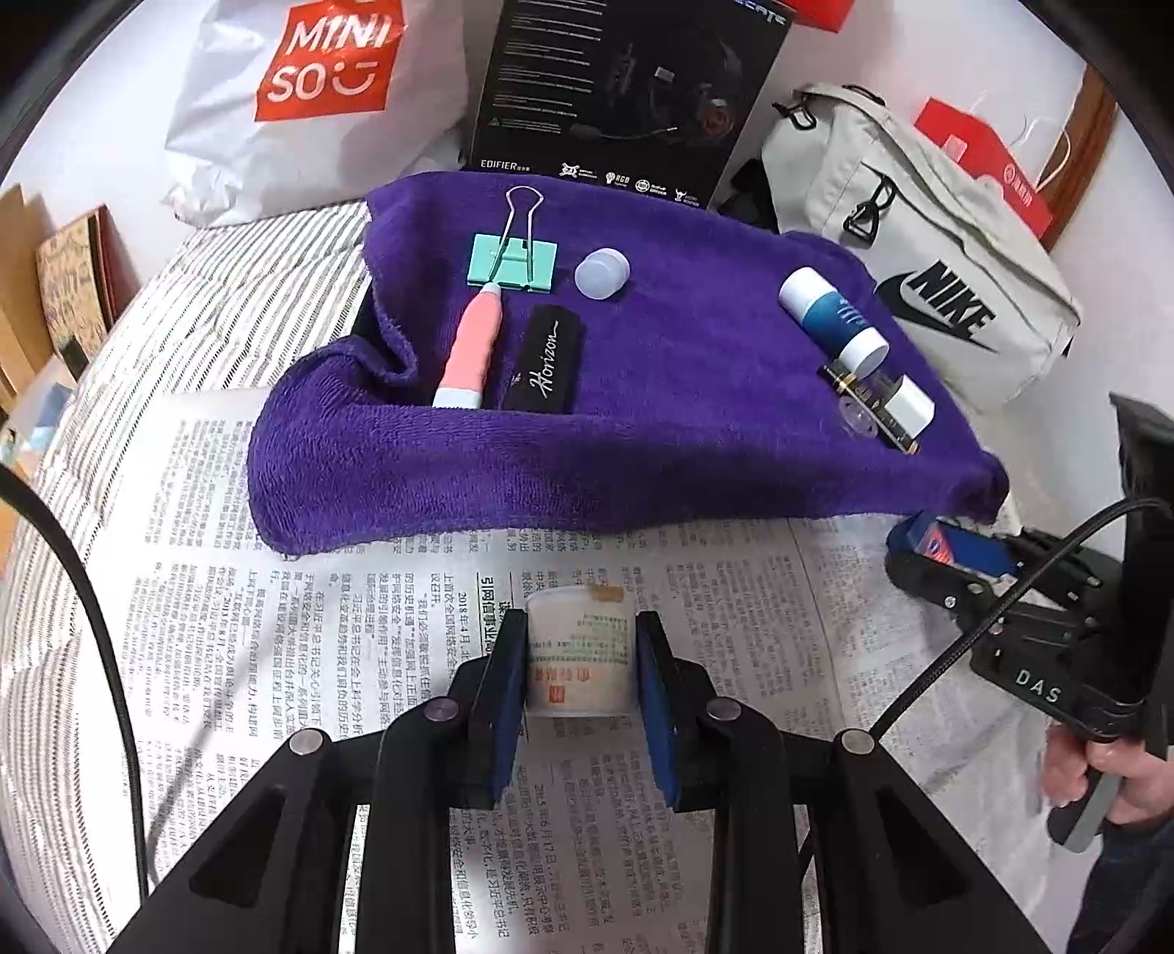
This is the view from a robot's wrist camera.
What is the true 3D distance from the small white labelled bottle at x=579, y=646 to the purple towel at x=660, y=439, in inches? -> roughly 2.5 inches
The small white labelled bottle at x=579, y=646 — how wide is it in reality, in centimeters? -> roughly 2.5 centimeters
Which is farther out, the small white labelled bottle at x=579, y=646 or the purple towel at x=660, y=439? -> the purple towel
